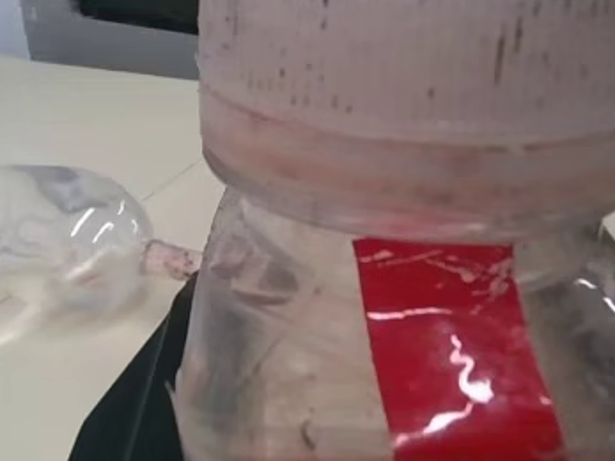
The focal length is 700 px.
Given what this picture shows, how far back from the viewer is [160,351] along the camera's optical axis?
0.07m

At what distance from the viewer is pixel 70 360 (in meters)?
0.31

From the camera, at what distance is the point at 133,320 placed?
0.33 m

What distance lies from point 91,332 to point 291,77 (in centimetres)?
29.3

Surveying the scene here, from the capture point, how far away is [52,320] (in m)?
0.34

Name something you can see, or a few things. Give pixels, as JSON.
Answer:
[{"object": "wine glass", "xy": [66, 245]}]

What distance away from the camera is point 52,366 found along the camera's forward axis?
12.11 inches

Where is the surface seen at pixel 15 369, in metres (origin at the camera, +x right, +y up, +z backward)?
(-0.125, -0.060, -0.306)

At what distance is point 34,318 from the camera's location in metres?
0.34

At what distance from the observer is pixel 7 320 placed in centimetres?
33.7

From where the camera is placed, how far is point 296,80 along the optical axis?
0.187ft

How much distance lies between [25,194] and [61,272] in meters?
0.04

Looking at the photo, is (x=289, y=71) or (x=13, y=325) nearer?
(x=289, y=71)

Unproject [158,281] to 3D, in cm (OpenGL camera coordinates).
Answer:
(-7.5, -2.5, -36.0)

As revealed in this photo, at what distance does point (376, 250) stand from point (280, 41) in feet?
0.06
